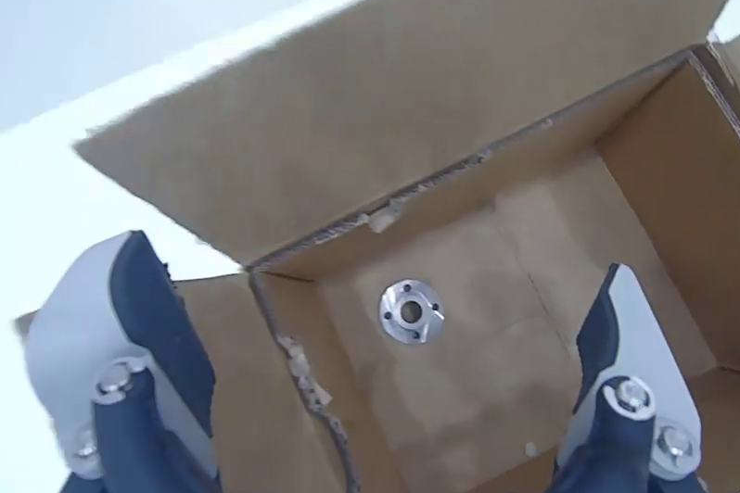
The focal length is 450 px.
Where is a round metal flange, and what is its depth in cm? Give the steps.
Location: (411, 308)
Edges: (378, 311), (443, 311)
Apparent size = 443 - 378 = 65 px
Real size ≈ 5.7 cm
Depth = focal length * real size / apparent size = 450 * 5.7 / 65 = 39.5 cm
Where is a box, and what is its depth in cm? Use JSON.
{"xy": [522, 118], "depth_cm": 24.2}
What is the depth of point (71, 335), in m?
0.079
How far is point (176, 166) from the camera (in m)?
0.169
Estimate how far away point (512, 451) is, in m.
0.379
